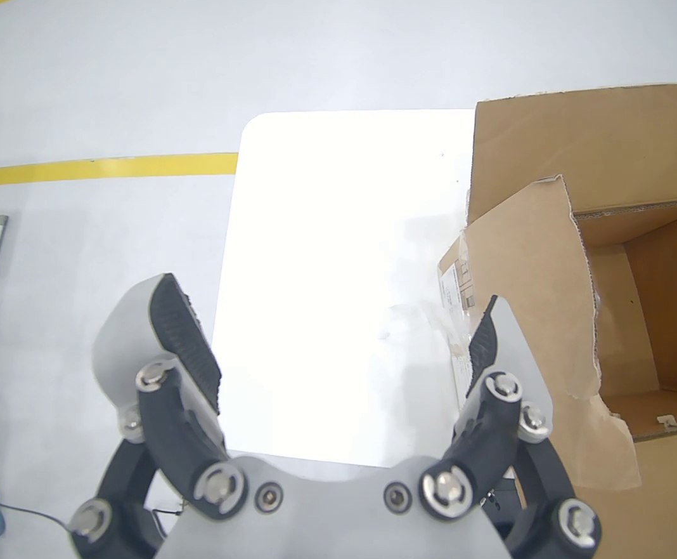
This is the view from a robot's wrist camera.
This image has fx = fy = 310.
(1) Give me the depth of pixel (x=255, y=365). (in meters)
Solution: Depth: 0.479 m.
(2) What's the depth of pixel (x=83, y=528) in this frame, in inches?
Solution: It's roughly 2.4 in from the lens.
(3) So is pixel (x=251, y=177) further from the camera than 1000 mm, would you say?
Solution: No
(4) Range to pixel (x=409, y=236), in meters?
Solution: 0.497 m, roughly.
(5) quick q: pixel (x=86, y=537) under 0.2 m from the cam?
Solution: Yes
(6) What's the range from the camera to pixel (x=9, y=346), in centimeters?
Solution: Estimated at 118.4 cm.
